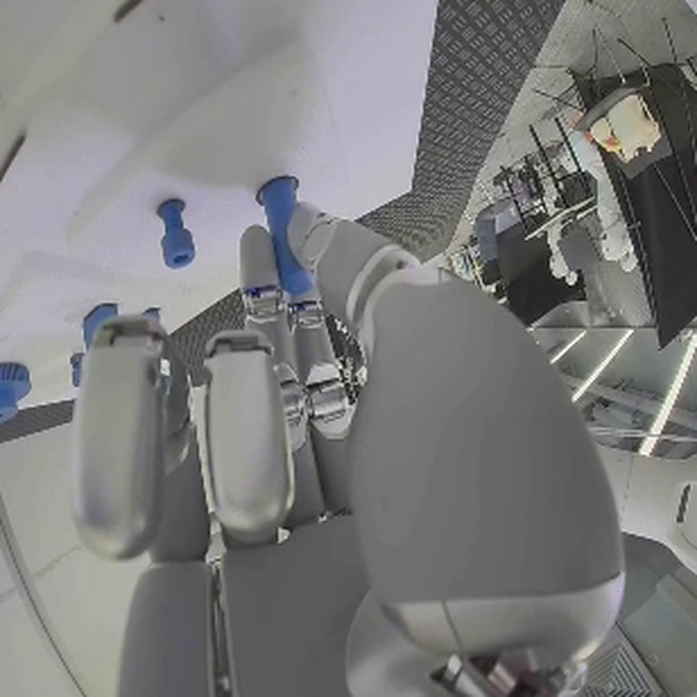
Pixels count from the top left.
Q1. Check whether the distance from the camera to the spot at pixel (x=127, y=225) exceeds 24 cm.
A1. No

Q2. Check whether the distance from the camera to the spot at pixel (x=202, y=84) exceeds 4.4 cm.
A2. Yes

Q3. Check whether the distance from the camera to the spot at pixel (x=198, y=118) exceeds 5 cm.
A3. Yes

